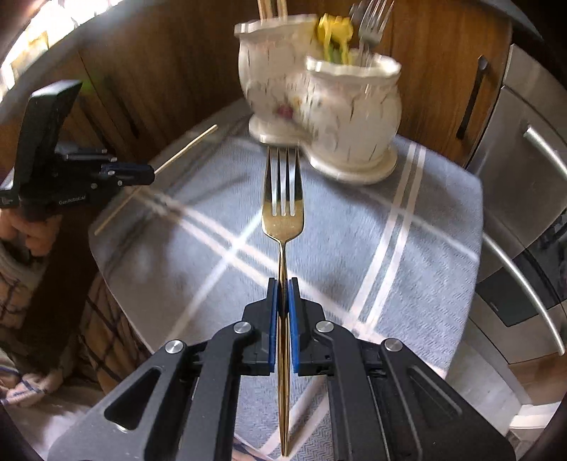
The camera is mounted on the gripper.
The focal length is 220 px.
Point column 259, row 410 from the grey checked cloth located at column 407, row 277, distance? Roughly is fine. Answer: 15 centimeters
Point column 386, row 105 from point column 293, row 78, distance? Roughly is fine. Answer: 8 centimeters
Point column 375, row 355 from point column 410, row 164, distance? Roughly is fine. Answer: 23 centimeters
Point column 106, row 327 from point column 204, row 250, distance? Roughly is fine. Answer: 29 centimeters
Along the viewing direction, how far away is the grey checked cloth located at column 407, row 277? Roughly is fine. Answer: 15 centimeters
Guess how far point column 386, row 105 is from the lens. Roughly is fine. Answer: 13 centimeters
